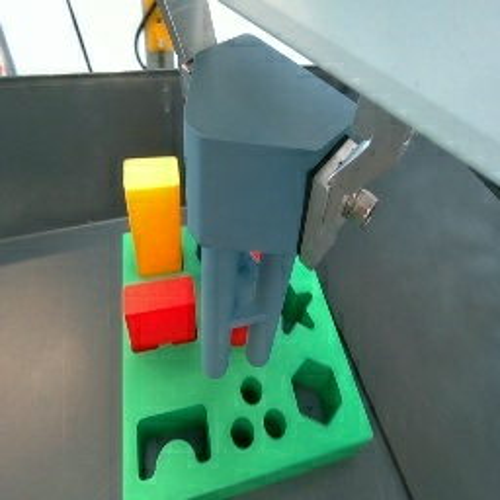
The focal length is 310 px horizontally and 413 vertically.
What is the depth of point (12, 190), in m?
0.38
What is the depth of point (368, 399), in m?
0.36
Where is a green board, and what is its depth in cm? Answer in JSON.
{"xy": [188, 432], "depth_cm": 31.3}
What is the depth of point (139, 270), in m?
0.34
